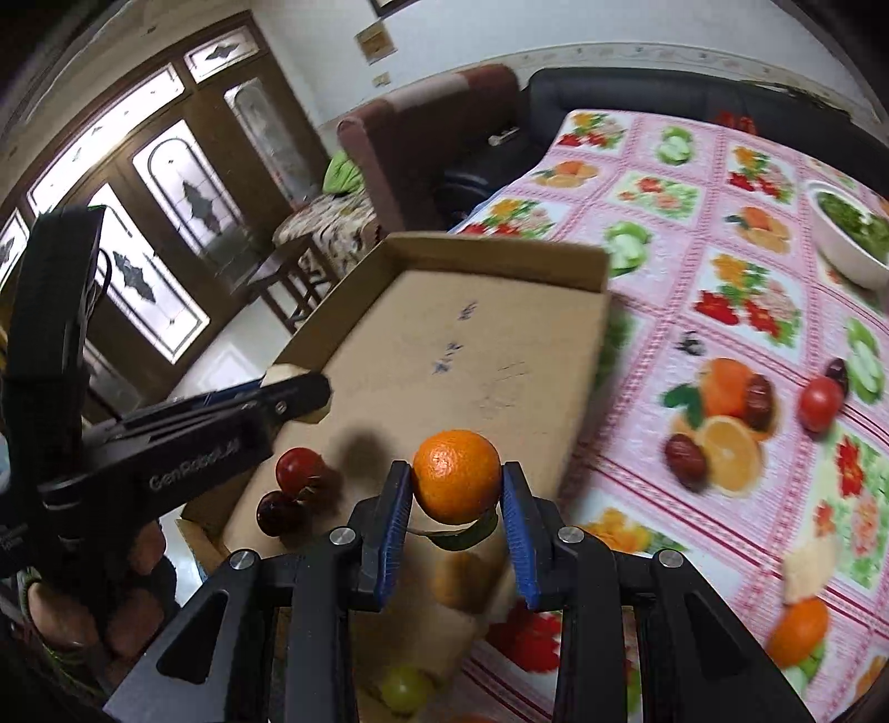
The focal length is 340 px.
Prompt: Which side of the orange at [455, 465], left or right from the camera's view, can a gripper come in from sideways with no risk of bumping the tomato at [298, 465]?
Response: right

Prompt: Pulling a string tight with the tomato at [298, 465] as the anchor and the orange at [455, 465] as the far end, which way does it stretch in the image, right or left?
Response: right

Prompt: For a time-of-flight sensor at the lens, would the tomato at [298, 465] or the orange at [455, 465] return its echo earlier? Answer the orange at [455, 465] or the tomato at [298, 465].
Response: the orange

